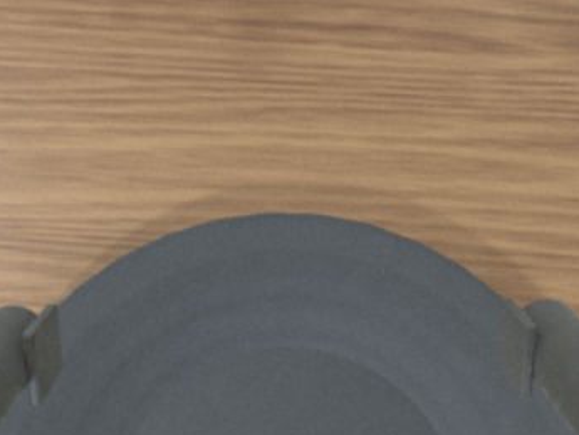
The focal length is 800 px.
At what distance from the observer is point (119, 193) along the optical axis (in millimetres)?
331

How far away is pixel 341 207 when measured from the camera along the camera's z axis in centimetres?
33.5

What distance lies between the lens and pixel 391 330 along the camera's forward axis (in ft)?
1.005

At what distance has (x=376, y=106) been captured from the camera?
354mm

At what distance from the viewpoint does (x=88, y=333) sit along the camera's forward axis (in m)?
0.291

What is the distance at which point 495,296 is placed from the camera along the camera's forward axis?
0.985 feet
